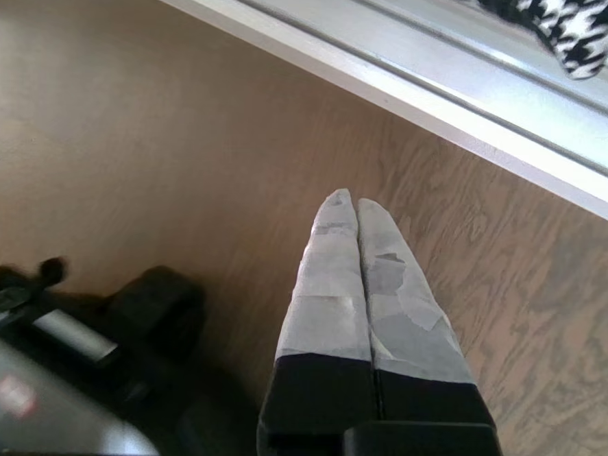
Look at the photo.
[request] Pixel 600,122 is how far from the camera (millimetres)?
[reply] 347 millimetres.
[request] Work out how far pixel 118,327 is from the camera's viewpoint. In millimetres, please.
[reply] 413 millimetres.
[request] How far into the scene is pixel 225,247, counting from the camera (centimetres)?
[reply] 55.2 centimetres.
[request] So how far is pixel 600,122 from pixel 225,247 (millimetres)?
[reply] 408 millimetres.
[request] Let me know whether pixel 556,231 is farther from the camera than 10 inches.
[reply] Yes.
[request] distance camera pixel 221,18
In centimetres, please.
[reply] 42.9 centimetres.
